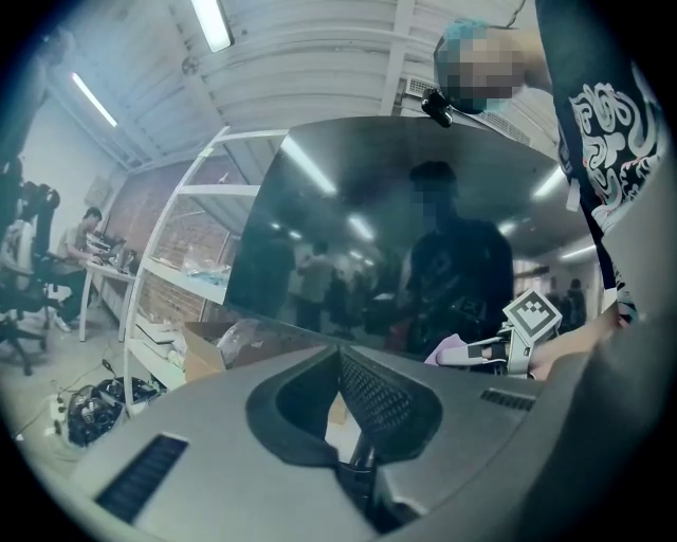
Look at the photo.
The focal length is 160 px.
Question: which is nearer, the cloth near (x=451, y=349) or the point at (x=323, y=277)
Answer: The cloth near (x=451, y=349)

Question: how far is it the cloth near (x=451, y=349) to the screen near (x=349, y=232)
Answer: About 31.1 cm

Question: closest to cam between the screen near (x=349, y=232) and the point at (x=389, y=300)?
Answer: The point at (x=389, y=300)

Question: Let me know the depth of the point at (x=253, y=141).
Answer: About 78.5 cm

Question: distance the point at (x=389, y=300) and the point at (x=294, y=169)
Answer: About 48.5 cm

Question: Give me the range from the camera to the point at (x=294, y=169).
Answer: About 46.2 cm

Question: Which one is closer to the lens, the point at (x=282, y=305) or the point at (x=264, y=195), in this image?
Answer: The point at (x=282, y=305)

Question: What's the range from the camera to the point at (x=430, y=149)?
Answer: About 37.2 cm

